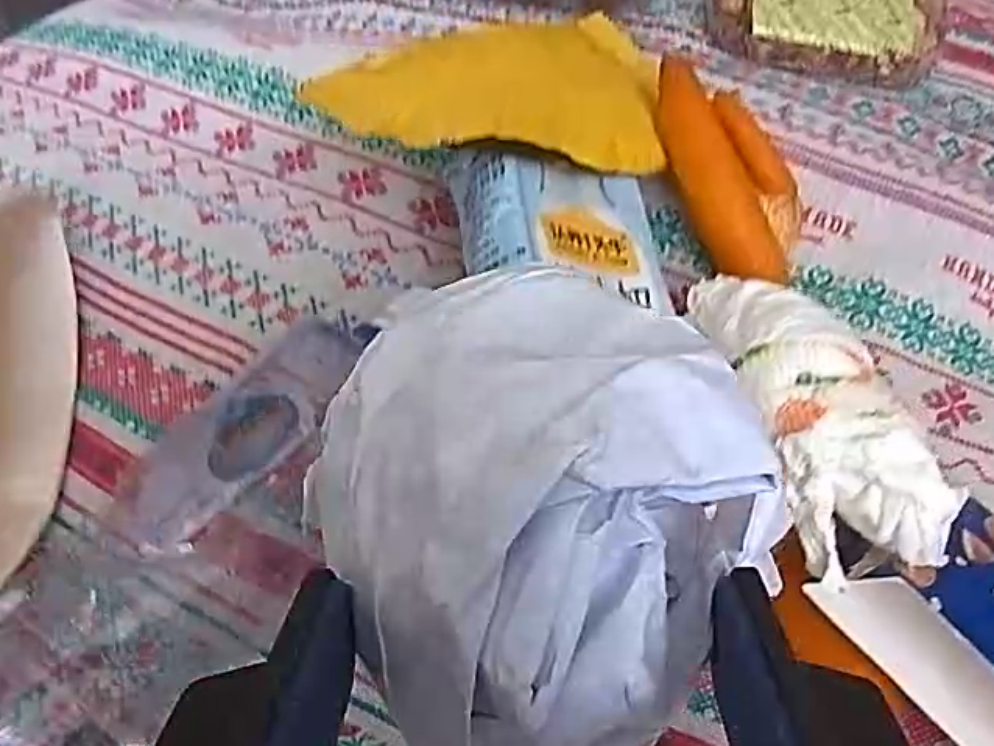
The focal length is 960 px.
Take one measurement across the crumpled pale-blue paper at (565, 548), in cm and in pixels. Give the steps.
True size ≈ 7.1 cm
Opposite edges: (420, 292), (665, 725)
Size in the image = √((665 − 420)² + (725 − 292)²) = 498 px
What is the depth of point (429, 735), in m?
0.12
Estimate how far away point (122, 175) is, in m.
0.32
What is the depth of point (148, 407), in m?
0.26
